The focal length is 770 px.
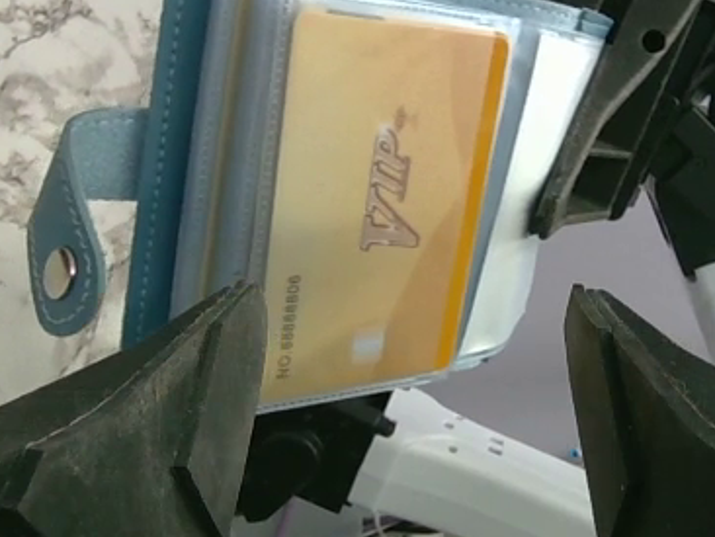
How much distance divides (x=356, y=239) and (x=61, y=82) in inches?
14.27

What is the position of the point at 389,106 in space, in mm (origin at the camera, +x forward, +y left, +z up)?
(167, -7, 36)

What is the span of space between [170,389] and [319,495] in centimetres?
34.0

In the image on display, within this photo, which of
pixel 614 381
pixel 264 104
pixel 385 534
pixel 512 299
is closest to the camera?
pixel 614 381

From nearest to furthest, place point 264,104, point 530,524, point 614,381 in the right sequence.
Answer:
1. point 614,381
2. point 264,104
3. point 530,524

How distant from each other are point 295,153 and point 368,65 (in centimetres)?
2.4

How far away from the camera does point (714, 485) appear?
7.0cm

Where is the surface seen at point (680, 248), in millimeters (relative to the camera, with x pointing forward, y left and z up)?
(342, -150, 9)

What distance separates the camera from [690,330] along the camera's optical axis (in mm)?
700

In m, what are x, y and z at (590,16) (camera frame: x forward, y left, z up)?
(0.200, -0.064, 0.069)

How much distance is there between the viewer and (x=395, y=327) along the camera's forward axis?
0.195 m

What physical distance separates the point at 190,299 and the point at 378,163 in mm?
52

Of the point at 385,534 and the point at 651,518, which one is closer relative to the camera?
the point at 651,518

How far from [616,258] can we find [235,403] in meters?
0.614

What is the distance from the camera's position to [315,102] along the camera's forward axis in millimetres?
161

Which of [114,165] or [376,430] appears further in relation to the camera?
[376,430]

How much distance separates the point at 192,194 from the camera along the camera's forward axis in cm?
16.9

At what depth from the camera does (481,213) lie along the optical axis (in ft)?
0.630

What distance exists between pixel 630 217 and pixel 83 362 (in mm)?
468

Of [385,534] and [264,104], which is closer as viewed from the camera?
[264,104]

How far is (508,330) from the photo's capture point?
0.227 m

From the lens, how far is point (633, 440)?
100mm

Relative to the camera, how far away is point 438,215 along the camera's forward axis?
0.604ft
